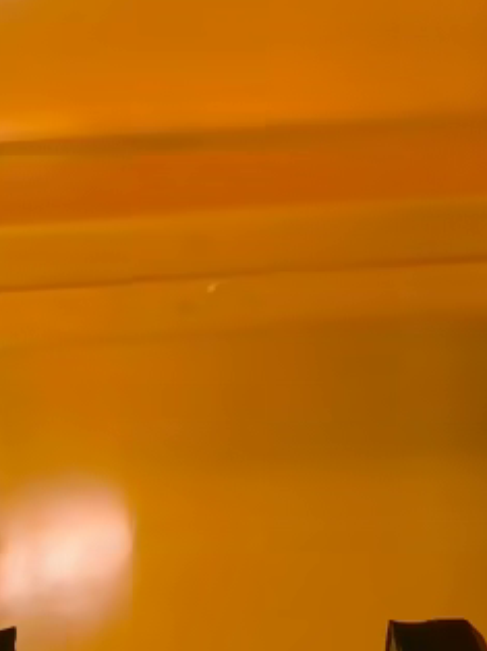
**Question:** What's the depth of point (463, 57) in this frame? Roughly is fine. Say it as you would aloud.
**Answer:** nine inches

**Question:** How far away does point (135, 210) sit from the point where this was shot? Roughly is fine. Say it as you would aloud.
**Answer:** seven inches

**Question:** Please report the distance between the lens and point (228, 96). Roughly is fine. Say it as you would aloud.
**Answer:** nine inches

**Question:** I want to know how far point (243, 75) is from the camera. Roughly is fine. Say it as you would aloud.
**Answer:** nine inches

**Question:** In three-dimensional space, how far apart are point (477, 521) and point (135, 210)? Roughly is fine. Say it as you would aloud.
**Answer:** seven inches

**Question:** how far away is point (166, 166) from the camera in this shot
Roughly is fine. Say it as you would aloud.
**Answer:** eight inches

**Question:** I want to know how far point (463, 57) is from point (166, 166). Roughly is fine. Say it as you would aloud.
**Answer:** four inches

